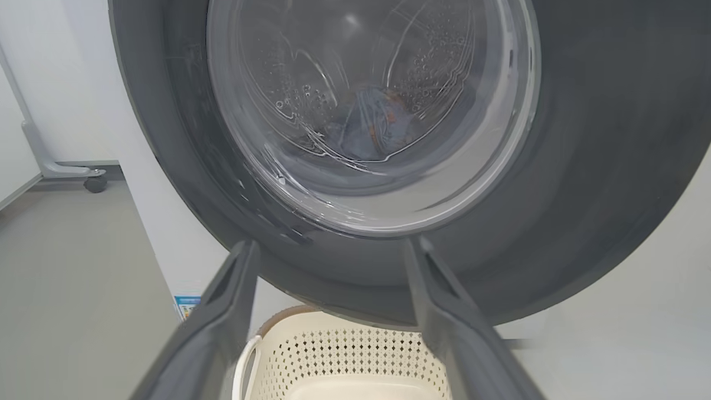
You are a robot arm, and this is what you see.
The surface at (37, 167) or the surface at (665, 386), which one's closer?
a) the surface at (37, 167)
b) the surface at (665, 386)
b
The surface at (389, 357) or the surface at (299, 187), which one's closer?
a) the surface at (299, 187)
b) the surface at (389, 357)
a
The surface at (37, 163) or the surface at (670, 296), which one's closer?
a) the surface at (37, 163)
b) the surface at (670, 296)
b
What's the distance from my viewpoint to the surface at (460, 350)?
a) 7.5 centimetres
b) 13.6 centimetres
a
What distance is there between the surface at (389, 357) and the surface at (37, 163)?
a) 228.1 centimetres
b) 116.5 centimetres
b
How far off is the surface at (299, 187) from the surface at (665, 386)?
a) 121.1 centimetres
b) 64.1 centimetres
b
